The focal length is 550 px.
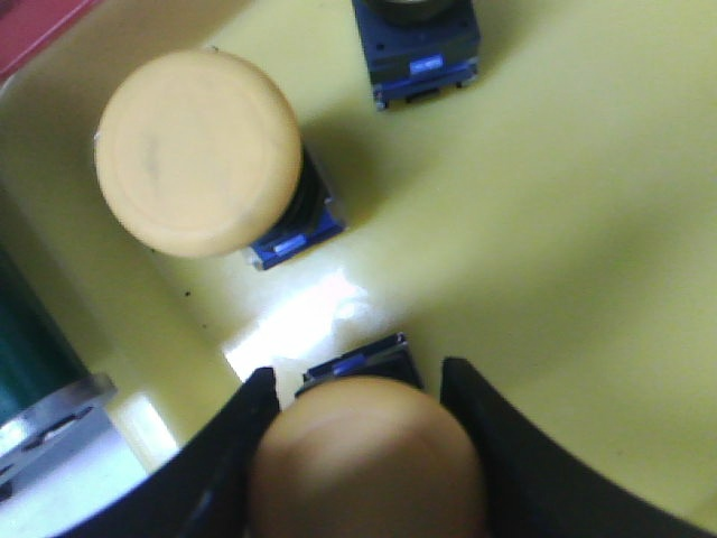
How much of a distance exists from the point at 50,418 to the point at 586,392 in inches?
5.47

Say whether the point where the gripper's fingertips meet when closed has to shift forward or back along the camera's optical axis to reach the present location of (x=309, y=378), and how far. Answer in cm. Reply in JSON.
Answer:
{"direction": "forward", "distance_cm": 3.3}

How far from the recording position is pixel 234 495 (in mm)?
84

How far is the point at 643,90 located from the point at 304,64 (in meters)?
0.102

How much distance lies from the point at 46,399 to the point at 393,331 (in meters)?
0.094

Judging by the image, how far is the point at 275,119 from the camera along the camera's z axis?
0.328 ft

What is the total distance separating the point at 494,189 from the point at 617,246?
1.53 inches

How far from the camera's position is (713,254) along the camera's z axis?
0.523 ft

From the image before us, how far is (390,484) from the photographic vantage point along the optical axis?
0.266ft

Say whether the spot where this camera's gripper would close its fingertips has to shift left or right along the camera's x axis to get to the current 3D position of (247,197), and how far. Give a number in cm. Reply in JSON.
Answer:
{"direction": "left", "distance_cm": 2.2}

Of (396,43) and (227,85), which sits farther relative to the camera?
(396,43)

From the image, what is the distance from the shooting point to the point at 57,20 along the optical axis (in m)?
0.152

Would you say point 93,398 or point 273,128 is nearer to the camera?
point 273,128

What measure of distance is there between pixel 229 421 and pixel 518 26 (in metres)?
0.143

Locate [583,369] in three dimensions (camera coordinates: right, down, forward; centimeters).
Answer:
(6.7, 3.3, 16.3)

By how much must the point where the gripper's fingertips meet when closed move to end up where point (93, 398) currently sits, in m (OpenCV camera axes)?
(-0.059, -0.001, 0.004)

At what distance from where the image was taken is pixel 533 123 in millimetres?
167

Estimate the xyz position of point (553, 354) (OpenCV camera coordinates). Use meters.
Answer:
(0.059, 0.029, 0.164)

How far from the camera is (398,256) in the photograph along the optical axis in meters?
0.170

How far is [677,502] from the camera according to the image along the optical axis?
15.9cm

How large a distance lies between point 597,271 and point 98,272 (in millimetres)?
145

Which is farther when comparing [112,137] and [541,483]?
[112,137]

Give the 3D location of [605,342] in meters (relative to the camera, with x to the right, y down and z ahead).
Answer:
(0.073, 0.025, 0.162)

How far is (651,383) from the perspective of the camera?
160 mm

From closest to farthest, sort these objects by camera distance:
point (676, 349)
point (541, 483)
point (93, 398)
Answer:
point (541, 483) < point (93, 398) < point (676, 349)

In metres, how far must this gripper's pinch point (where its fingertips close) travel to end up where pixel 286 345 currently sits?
0.063

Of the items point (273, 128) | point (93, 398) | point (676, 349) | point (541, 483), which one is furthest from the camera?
point (676, 349)
